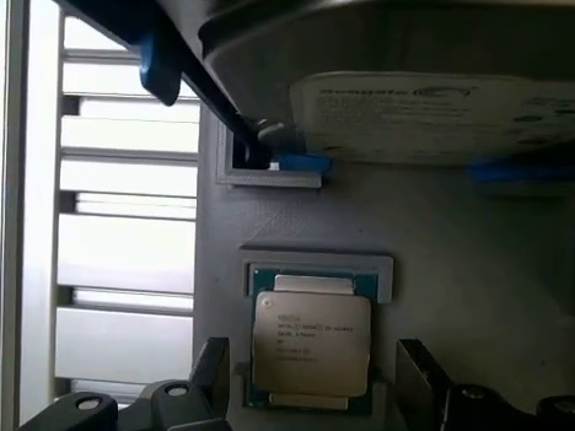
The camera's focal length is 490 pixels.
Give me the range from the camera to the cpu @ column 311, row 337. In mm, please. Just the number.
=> 171
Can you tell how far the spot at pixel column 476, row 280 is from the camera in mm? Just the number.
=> 183
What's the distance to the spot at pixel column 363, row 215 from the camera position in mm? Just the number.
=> 183
